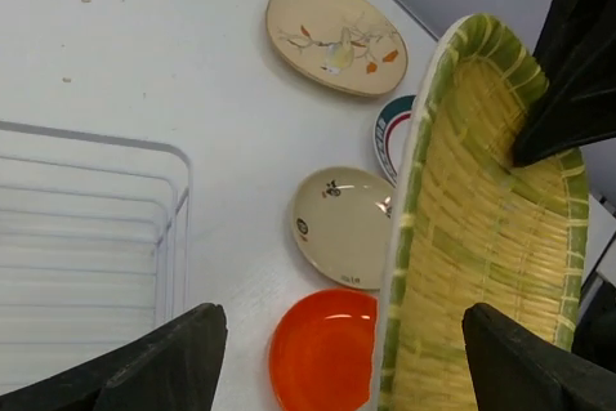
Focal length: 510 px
### How far are the tips of the gripper jaws from the dish rack seen at (68, 223) in cm?
~38.5 cm.

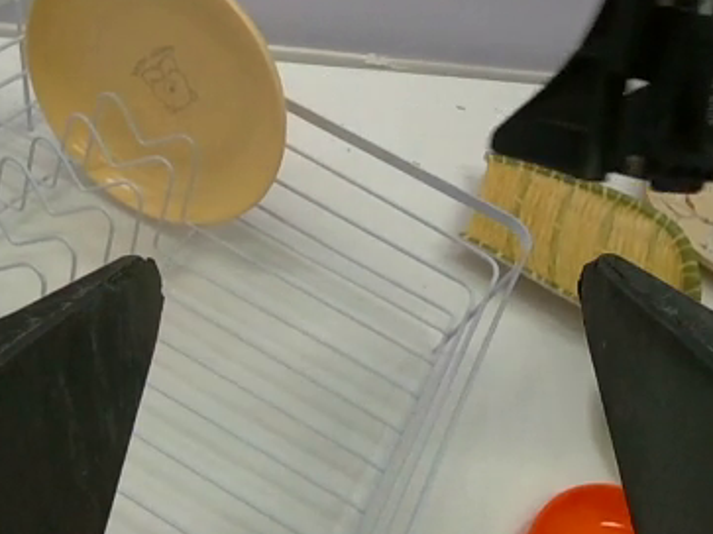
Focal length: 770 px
### How far are the tips of the gripper jaws from the plate seen at (140, 44) in cm?
~39.7 cm.

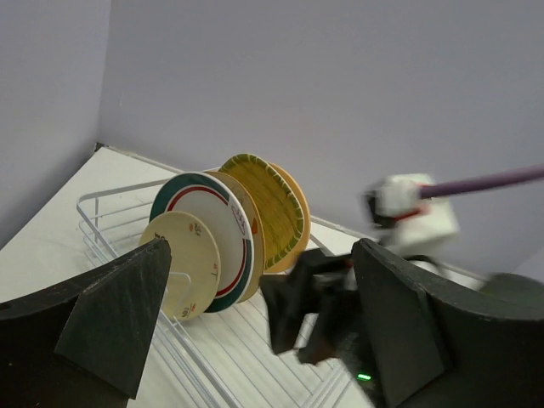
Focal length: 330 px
### How far are the tips of the gripper jaws from the plate seen at (193, 246) in cm?
~31.5 cm.

